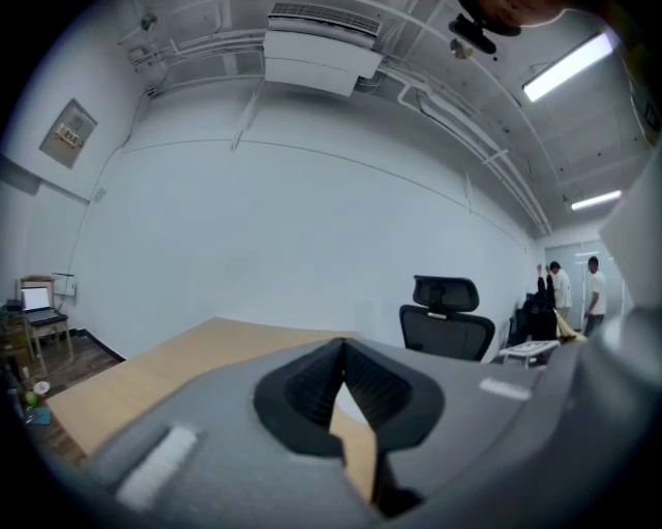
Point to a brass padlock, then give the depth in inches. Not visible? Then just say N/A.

N/A

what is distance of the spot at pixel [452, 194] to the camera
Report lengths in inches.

61.4 inches

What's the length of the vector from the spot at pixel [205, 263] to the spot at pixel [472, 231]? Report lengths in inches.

107.3 inches

